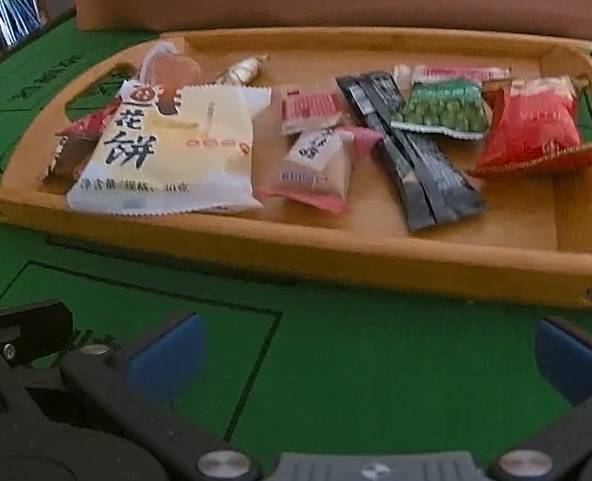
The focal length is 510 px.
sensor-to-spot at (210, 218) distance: 22 cm
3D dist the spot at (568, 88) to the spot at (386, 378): 18 cm
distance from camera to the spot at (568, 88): 23 cm
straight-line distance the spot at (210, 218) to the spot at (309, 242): 5 cm
